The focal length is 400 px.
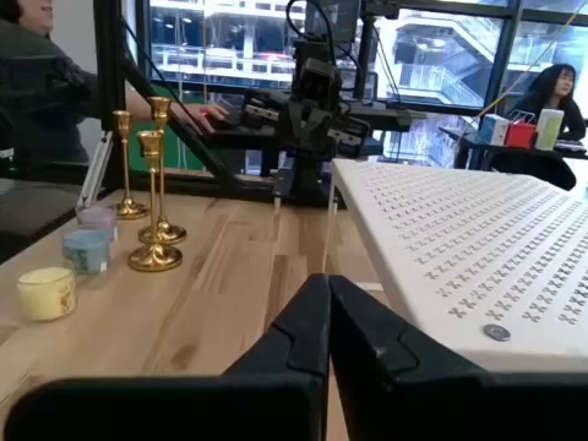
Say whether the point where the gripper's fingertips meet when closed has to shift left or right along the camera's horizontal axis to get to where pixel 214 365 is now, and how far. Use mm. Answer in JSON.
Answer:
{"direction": "left", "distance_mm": 79}

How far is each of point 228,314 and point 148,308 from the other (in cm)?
8.3

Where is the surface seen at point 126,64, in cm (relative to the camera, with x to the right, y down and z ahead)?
(-29.0, -27.1, 68.7)

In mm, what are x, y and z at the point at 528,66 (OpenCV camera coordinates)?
(2119, -1388, 3552)

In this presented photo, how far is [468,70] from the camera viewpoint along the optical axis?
11.858 feet

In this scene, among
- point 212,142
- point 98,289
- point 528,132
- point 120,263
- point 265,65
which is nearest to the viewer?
point 98,289

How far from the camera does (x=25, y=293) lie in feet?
1.187

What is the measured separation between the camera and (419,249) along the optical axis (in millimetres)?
224

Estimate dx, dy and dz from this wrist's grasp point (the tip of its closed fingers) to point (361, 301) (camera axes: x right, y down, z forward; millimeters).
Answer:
(4, -1, -24)

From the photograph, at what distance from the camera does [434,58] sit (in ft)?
11.871

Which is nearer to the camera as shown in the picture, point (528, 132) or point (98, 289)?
point (98, 289)

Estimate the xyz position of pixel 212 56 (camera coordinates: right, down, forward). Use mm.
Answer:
(-736, -1476, 3584)

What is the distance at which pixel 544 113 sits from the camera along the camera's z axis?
7.136 feet

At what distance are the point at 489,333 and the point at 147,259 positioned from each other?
0.426m

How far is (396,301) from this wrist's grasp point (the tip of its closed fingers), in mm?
80

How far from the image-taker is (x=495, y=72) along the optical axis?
359.3 centimetres

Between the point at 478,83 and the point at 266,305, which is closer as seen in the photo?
the point at 266,305

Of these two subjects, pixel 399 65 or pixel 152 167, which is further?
pixel 399 65

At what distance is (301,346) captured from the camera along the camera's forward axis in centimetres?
6.6

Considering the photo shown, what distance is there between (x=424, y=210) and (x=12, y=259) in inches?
18.79

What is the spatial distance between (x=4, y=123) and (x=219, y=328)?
666 mm

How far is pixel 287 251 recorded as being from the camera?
1.867ft

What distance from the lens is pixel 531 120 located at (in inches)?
88.62

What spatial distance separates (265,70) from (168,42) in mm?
919

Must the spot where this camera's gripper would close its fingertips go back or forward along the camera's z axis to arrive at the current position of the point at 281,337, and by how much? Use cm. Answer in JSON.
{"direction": "back", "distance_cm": 4.0}

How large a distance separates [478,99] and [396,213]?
3.927 metres

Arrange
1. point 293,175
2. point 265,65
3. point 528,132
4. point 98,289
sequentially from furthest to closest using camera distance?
point 265,65 → point 528,132 → point 293,175 → point 98,289
